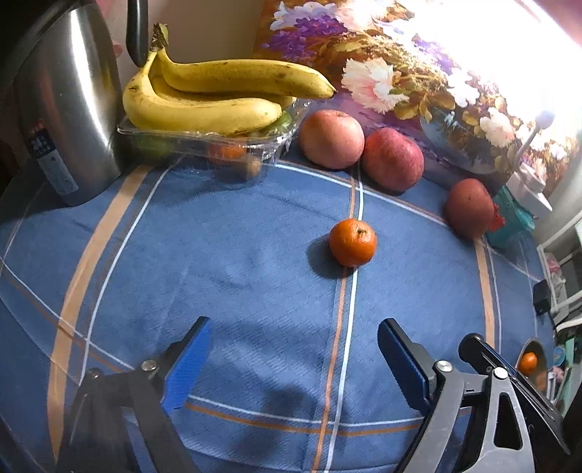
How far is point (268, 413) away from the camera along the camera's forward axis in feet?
0.405

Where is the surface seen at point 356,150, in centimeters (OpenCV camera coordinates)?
(6.5, -11.2, 21.1)

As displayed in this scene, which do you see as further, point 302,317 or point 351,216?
point 351,216

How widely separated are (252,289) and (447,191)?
0.329 metres

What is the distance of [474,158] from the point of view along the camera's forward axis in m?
0.231

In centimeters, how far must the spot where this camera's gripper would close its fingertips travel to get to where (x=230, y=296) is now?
5.2

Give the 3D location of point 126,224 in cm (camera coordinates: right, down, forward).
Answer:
(-15.3, -2.9, 15.9)

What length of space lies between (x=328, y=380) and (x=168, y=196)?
0.680ft

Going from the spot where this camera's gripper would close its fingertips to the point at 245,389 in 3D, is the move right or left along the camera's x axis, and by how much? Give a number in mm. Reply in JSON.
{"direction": "left", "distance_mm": 33}

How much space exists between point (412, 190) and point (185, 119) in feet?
0.898

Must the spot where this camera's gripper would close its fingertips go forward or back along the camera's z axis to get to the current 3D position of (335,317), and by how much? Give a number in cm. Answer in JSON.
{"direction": "forward", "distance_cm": 3.3}

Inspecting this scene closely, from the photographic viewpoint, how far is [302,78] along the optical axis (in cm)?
15.2

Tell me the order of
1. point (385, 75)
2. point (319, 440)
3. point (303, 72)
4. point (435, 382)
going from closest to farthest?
point (435, 382)
point (319, 440)
point (303, 72)
point (385, 75)

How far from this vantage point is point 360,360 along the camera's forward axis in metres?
0.152

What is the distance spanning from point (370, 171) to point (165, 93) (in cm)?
24.5

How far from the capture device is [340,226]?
17.2 centimetres

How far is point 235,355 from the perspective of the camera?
137 mm

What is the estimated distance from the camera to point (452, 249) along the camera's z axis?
22.5 cm

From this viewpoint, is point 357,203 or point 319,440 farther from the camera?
point 357,203

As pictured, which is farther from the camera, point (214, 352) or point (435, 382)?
point (214, 352)

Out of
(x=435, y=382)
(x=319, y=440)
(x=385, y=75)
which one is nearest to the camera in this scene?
(x=435, y=382)

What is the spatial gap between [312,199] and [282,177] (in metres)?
0.038

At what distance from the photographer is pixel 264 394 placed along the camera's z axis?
0.422ft

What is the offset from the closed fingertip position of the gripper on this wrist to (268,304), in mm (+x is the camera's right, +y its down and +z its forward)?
(-19, 0, 28)

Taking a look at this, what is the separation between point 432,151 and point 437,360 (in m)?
0.269

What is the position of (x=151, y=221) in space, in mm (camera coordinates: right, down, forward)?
(-126, -31, 166)

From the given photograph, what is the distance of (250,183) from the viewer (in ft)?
0.666
